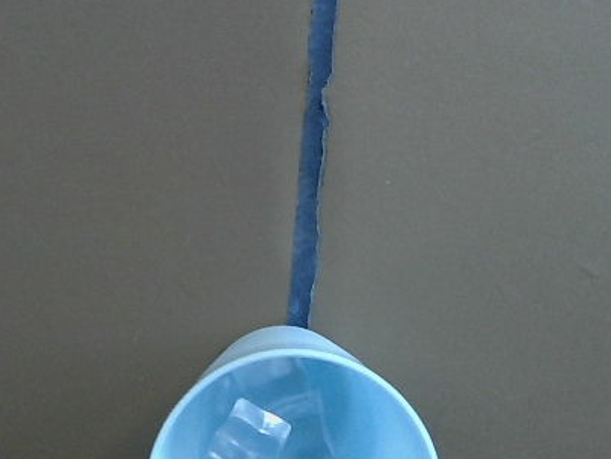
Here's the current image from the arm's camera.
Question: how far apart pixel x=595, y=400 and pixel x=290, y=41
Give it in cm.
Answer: 17.8 centimeters.

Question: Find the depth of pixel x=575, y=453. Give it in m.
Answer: 0.278 meters.

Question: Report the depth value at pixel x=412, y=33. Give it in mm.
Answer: 263 millimeters.

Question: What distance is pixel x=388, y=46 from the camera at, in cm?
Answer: 26.3 centimeters.

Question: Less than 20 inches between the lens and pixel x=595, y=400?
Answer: Yes.

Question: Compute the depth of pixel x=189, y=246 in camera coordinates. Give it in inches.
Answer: 10.3 inches.

